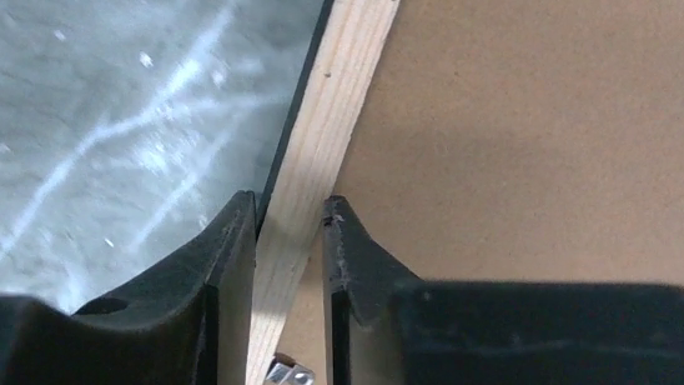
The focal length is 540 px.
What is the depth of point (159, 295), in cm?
7.8
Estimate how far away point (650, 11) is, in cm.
14.8
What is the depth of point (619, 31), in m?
0.149
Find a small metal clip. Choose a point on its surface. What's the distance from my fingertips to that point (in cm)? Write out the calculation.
Where the fingertips would meet: pixel (293, 205), depth ~ 14.9 cm
Small metal clip: pixel (291, 374), depth ~ 17.6 cm
Ahead = object depth - fingertip depth = 17.6 - 14.9 = 2.7 cm
Right of the fingertips ~ -0.2 cm
Down from the fingertips ~ 5.8 cm
Straight-line distance = sqrt(ahead**2 + right**2 + down**2) = sqrt(2.7**2 + (-0.2)**2 + 5.8**2) = 6.4 cm
